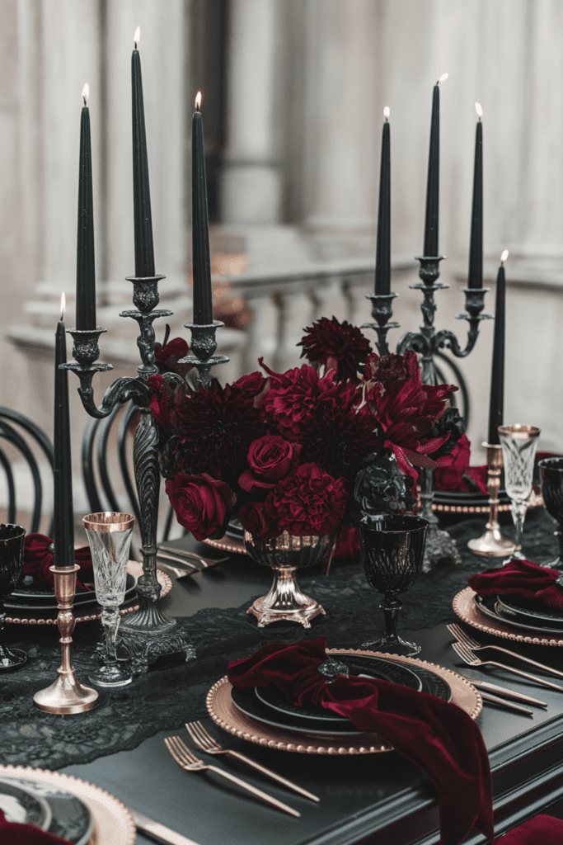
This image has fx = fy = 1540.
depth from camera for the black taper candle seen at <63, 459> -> Roughly 1.91 m from the viewpoint.
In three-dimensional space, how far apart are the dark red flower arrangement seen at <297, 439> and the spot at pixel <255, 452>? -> They're about 0.06 m apart.
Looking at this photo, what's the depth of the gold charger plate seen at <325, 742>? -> The gold charger plate seen at <325, 742> sits about 1.82 m away.
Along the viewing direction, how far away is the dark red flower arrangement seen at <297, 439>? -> It's about 2.05 m away.
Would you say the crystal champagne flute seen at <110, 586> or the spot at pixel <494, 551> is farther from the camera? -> The spot at pixel <494, 551> is further away.
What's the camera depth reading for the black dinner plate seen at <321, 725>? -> It's roughly 1.83 m from the lens.
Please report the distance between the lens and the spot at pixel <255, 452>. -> Its depth is about 2.03 m.
